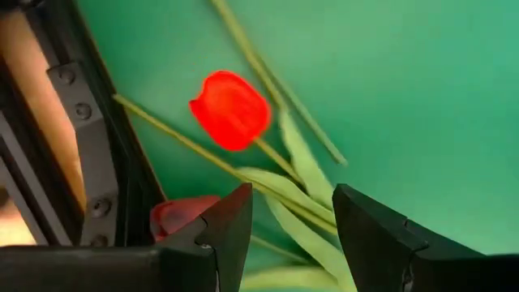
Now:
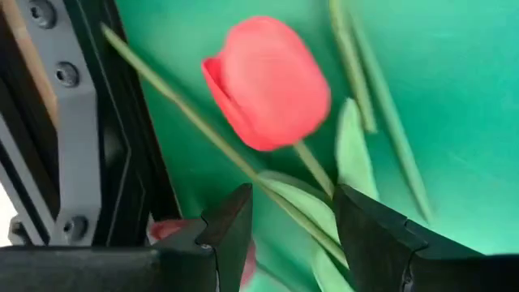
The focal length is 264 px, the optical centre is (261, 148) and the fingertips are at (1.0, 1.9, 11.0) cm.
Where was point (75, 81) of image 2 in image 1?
[89, 114]
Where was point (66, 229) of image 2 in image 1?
[96, 207]
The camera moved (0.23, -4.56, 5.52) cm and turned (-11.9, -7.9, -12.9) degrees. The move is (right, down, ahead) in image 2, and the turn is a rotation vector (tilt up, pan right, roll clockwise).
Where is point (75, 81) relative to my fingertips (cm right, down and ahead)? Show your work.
Same point in image 1: (89, 114)
Lens distortion: small
Without the rotation = (89, 114) rotated by (11.9, 7.9, 12.9) degrees = (145, 27)
Shift in x = 145 - 75 = 70 px
Pixels from centre = 145 - 261 = -116 px
Depth = (focal length * move right - pixels from centre * move ahead) / shift = (264 * 0.23 - (-116) * 5.52) / 70 = (60.72 - (-640.32)) / 70 = 701.04 / 70 = 10.0 cm
Right of the camera: about -7.2 cm
Down from the camera: about -2.6 cm
From the fingertips = (right, down, depth) - fingertips = (-7.2, -2.6, 10.0) - (1.0, 1.9, 11.0) = (-8.2, -4.5, -1.0) cm
Between the fingers? no
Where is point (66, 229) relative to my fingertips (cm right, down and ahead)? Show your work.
Same point in image 1: (96, 207)
Lens distortion: small
Without the rotation = (96, 207) rotated by (11.9, 7.9, 12.9) degrees = (142, 118)
Shift in y = 118 - 229 = -111 px
Pixels from centre = 118 - 148 = -30 px
Depth = (focal length * move down - pixels from centre * move ahead) / shift = (264 * (-4.56) - (-30) * 5.52) / (-111) = (-1203.84 - (-165.6)) / (-111) = -1038.24 / (-111) = 9.4 cm
Right of the camera: about -7.1 cm
Down from the camera: about 2.9 cm
From the fingertips = (right, down, depth) - fingertips = (-7.1, 2.9, 9.4) - (1.0, 1.9, 11.0) = (-8.1, 1.0, -1.6) cm
Between the fingers? no
